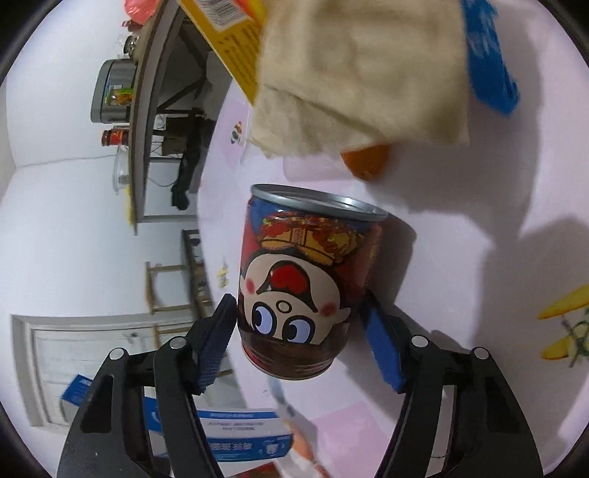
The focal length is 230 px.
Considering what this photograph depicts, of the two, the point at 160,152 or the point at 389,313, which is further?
the point at 160,152

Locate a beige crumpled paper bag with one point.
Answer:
[361,74]

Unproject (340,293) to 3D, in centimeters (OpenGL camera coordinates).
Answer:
(1.4, -1.9, -8.0)

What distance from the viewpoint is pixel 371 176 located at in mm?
92

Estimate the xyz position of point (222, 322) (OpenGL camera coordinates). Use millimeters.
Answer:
(-33, -34, -87)

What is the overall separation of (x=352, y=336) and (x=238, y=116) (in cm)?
27.0

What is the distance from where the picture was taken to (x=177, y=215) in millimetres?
1143

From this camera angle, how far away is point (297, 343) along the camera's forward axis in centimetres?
8.5

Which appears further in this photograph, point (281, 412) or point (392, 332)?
point (281, 412)

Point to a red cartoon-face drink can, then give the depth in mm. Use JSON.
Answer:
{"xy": [306, 287], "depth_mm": 77}

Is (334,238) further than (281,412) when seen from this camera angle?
No

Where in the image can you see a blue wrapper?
(490, 74)

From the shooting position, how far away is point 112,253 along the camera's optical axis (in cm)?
126.6

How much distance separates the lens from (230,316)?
0.097 metres

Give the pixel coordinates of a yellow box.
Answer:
(228,40)

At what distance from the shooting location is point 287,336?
8.4 cm

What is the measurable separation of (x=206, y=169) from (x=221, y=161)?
0.121m

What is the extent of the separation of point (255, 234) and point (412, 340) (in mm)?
69

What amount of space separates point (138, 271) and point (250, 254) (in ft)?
5.605

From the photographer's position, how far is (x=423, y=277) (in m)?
0.075

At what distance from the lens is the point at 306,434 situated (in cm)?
14.2
